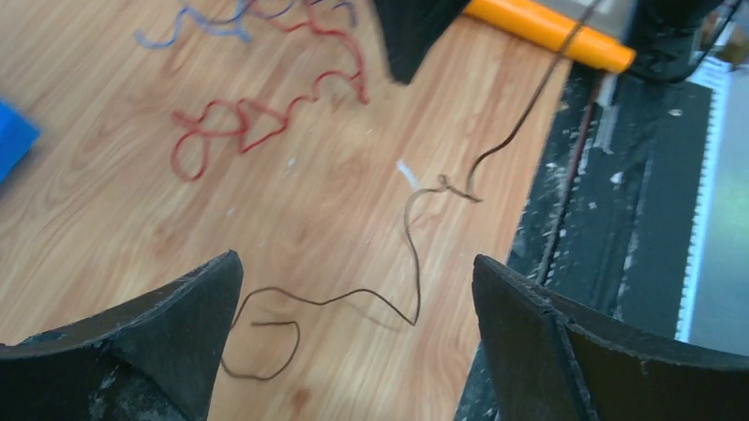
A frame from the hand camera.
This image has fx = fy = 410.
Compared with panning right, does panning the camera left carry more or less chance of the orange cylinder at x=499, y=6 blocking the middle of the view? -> less
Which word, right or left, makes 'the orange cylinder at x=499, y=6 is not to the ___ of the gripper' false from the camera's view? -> right
